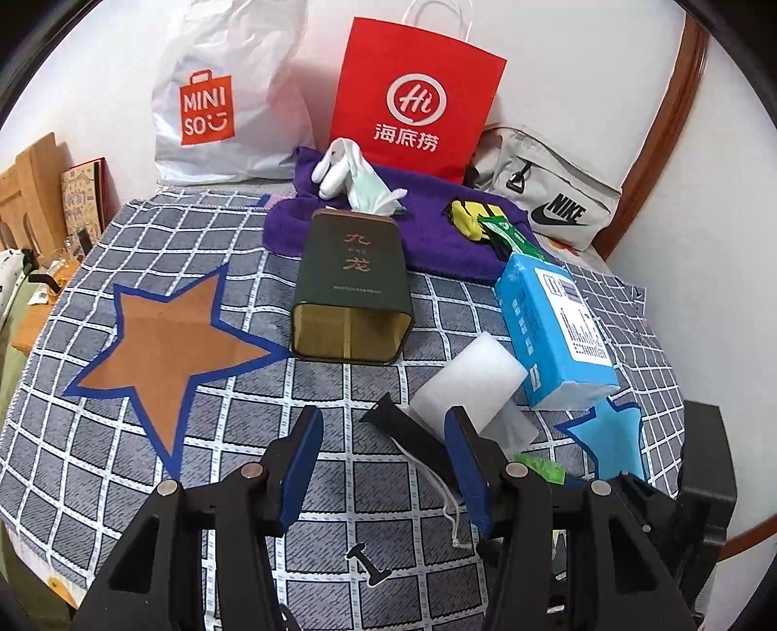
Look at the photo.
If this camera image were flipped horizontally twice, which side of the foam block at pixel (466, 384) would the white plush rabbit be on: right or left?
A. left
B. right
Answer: A
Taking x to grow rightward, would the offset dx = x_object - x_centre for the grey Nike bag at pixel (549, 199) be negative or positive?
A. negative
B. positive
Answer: B
